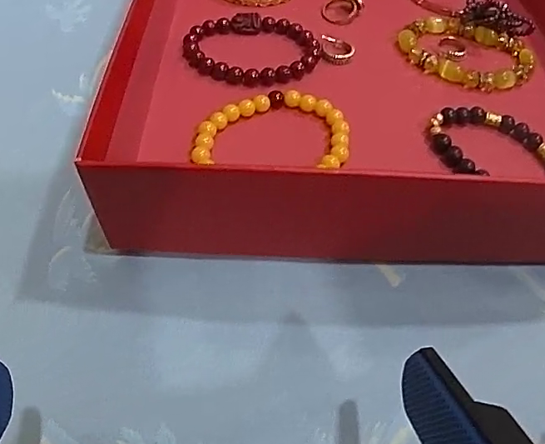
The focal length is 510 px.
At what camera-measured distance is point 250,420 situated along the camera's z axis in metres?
0.15

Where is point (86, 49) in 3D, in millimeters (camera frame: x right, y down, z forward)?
(-99, -94, 254)

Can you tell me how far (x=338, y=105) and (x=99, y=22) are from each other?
0.15m

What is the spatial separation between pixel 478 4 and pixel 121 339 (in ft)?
0.87

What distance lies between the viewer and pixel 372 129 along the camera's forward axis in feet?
0.73

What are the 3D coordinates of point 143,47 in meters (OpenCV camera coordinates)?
(-0.055, -0.076, 0.208)

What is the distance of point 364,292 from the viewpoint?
179mm

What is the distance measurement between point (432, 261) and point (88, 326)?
4.93 inches

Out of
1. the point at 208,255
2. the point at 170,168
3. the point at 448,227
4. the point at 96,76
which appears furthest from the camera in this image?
the point at 96,76

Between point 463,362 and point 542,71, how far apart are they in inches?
7.31

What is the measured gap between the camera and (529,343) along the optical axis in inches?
6.63

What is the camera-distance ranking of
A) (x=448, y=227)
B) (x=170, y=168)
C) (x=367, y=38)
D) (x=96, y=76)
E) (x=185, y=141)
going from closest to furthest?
(x=170, y=168)
(x=448, y=227)
(x=185, y=141)
(x=96, y=76)
(x=367, y=38)

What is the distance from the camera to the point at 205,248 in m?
0.18

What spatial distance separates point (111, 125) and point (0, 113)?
0.10 meters

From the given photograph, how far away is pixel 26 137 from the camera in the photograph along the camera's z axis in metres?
0.21

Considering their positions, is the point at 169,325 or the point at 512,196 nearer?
the point at 512,196

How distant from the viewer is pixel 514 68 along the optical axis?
24.6cm

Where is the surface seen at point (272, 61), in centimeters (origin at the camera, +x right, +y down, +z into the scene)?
(0.1, -8.0, 24.8)

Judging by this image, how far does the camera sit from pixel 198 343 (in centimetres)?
16.6

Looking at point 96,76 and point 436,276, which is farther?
point 96,76

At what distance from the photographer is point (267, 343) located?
16.7cm

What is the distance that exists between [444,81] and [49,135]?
0.20 metres
